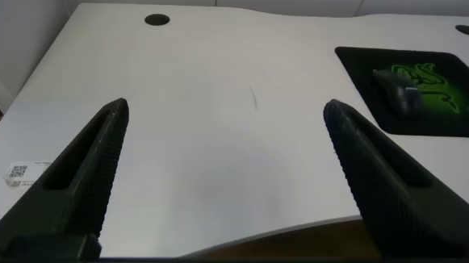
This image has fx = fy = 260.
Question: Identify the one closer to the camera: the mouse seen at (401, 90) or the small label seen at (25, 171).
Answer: the small label

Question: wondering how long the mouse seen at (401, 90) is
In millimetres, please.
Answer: around 97 millimetres

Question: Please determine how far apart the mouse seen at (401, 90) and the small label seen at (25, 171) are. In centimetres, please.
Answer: around 57.4 centimetres

